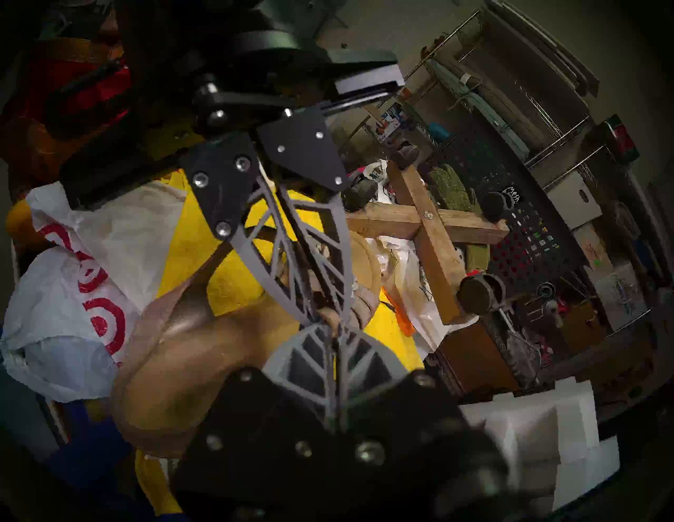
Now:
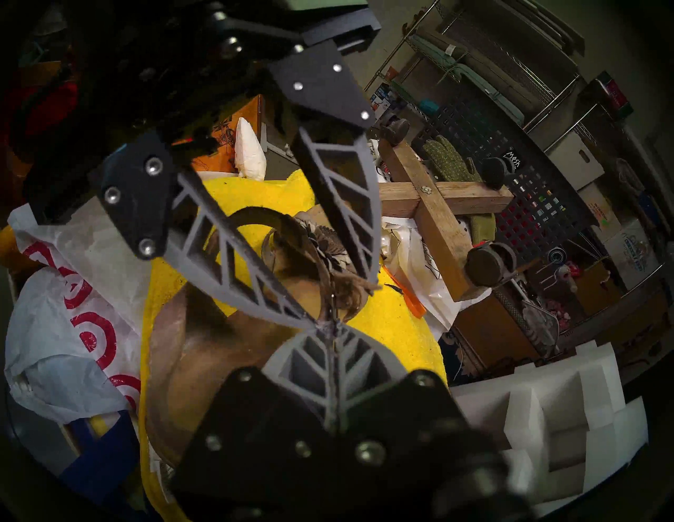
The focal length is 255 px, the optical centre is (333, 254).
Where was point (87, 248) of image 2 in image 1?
[105, 237]
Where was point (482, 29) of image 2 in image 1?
[499, 61]
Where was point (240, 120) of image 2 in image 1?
hidden
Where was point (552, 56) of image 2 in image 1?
[564, 95]
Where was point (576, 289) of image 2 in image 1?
[562, 325]
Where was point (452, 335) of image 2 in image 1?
[436, 358]
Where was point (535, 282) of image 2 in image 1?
[522, 314]
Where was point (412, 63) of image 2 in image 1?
[427, 86]
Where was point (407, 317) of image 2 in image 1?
[397, 334]
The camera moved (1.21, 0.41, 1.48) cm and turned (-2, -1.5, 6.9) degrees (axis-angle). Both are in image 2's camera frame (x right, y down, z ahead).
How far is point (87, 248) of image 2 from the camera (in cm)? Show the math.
In image 1: (105, 237)
Lens distortion: too large to triangulate
Depth by eye ≈ 15.4 cm
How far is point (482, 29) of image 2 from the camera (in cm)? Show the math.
In image 1: (499, 61)
Lens distortion: too large to triangulate
Depth by eye ≈ 165.8 cm
